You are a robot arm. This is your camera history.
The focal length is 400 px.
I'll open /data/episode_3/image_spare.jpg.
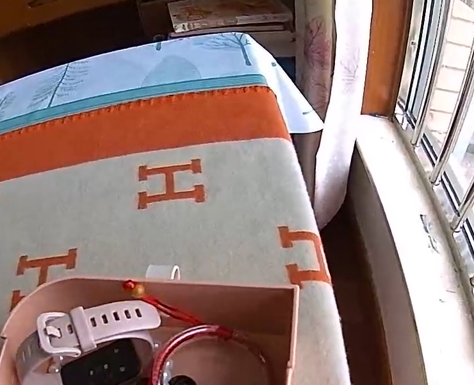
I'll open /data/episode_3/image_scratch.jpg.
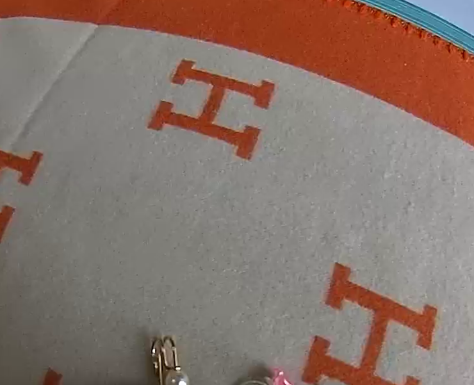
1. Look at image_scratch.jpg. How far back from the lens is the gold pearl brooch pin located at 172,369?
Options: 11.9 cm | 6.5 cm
11.9 cm
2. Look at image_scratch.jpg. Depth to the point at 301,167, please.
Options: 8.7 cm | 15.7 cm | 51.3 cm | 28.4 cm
15.7 cm
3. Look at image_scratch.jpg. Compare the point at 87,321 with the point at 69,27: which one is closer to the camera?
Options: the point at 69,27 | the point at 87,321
the point at 87,321
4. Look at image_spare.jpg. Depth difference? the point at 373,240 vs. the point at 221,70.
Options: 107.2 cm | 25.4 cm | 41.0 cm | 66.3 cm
41.0 cm
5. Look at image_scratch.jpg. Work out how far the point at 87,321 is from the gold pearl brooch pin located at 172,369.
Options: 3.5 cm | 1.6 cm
3.5 cm
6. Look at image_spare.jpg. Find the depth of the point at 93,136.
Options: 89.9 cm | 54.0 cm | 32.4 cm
32.4 cm
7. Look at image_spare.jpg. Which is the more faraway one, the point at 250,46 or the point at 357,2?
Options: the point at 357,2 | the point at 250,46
the point at 357,2
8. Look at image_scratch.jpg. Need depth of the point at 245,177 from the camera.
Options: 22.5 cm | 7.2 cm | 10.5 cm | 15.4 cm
15.4 cm
